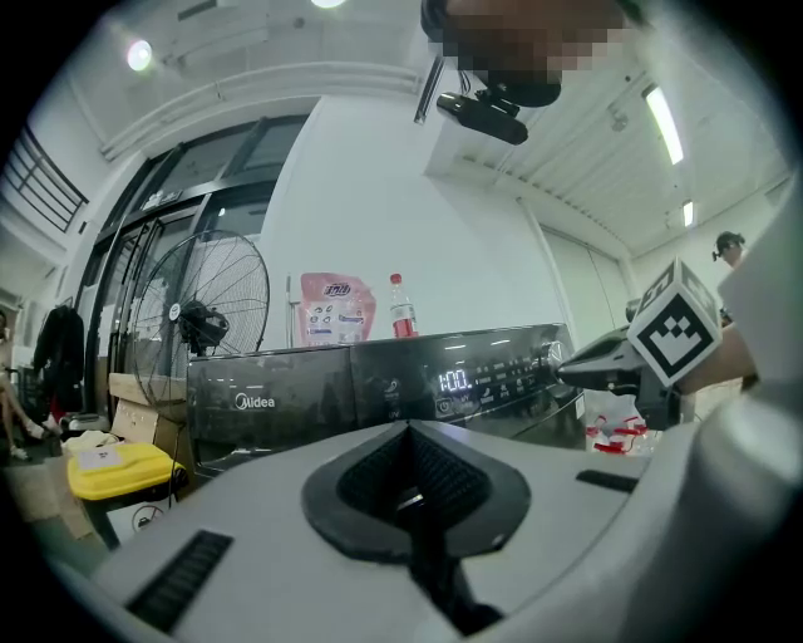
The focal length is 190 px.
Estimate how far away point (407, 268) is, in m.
1.095
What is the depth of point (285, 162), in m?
1.103
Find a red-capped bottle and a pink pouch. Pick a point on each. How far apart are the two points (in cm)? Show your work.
Red-capped bottle: pixel (402, 308), depth ≈ 47.4 cm
Pink pouch: pixel (335, 310), depth ≈ 47.8 cm
Difference in the image plane ≈ 17.5 cm
Depth difference = 47.8 - 47.4 = 0.4 cm
Straight-line distance = √(difference in the image plane² + depth difference²) = √(17.5² + 0.4²) = 17.5 cm
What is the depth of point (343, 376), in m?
0.172
